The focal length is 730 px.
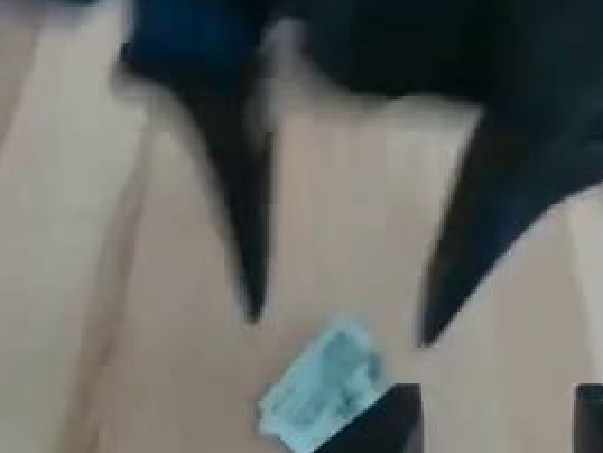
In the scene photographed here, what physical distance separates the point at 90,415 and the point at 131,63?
0.108 m

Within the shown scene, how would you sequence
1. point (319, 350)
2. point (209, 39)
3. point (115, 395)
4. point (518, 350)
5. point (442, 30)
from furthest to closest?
point (518, 350) → point (319, 350) → point (115, 395) → point (209, 39) → point (442, 30)

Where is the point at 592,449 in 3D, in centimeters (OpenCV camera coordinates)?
(3.8, 2.9, 8.8)

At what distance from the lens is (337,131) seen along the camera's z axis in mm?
318

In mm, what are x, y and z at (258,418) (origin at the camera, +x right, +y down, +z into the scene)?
(-13, 61, 233)

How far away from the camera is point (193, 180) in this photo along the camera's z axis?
0.280 m

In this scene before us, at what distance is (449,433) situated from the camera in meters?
0.247

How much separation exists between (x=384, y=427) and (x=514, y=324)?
21.3cm

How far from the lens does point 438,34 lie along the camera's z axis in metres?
0.117

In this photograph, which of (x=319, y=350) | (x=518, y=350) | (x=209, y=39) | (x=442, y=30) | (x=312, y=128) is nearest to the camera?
(x=442, y=30)

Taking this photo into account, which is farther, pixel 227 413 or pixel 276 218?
pixel 276 218

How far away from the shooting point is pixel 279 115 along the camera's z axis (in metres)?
0.307

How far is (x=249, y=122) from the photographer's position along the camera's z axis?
0.572 ft

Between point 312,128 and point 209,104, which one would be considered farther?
point 312,128

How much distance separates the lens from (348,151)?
0.312m

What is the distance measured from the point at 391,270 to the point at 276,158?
6.4cm

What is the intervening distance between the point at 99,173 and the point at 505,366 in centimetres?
16.4

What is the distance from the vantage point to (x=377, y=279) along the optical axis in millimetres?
279

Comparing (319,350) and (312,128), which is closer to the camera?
(319,350)

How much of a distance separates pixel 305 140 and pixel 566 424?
0.156 m

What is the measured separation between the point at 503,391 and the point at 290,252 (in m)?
0.096

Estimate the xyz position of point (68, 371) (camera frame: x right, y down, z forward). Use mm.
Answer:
(-68, 43, 226)

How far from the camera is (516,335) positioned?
0.282 meters
